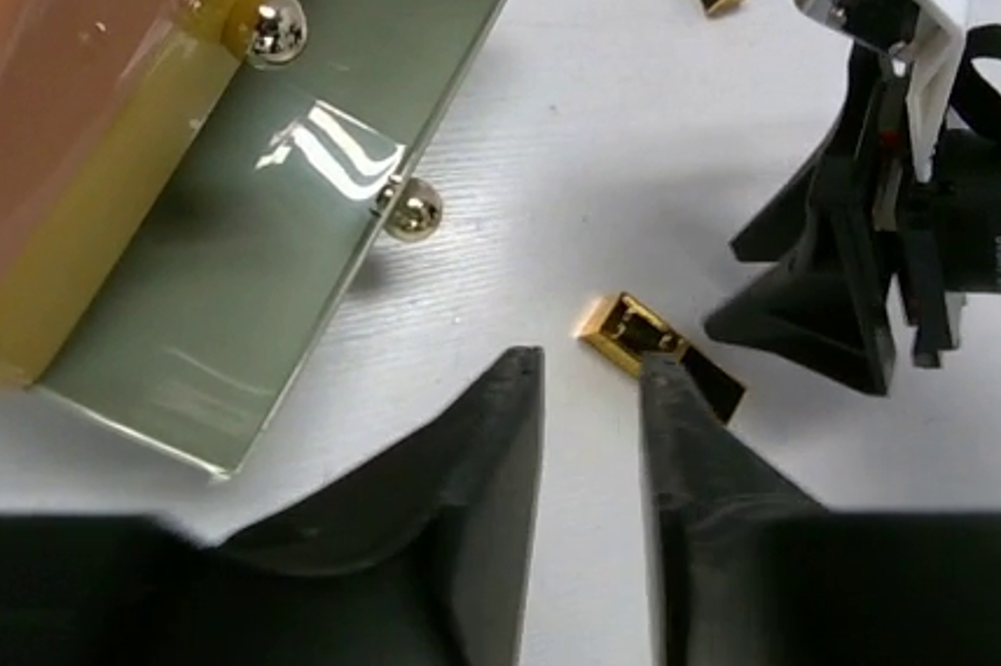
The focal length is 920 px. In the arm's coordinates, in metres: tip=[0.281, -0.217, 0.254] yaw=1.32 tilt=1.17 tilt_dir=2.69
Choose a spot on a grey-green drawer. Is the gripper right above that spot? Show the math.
Grey-green drawer: at (288, 239)
Going straight down, the gripper lands at: (350, 442)
Offset right in the picture: about -0.036 m
Offset up in the picture: about 0.058 m
Picture right, in the arm's axes = (cos(yaw), sin(yaw)) = (cos(1.32), sin(1.32)) = (0.248, 0.969)
Picture up, in the arm's axes = (-sin(yaw), cos(yaw)) = (-0.969, 0.248)
Move = offset right * picture right + offset up * picture up = -0.036 * (0.248, 0.969) + 0.058 * (-0.969, 0.248) = (-0.065, -0.020) m
Target = tip + move = (0.281, -0.217) + (-0.065, -0.020) = (0.216, -0.237) m
Length of the move = sqrt((-0.065)^2 + (-0.020)^2) = 0.068 m
Lined up (within 0.02 m)? 0.068 >= 0.02, so no
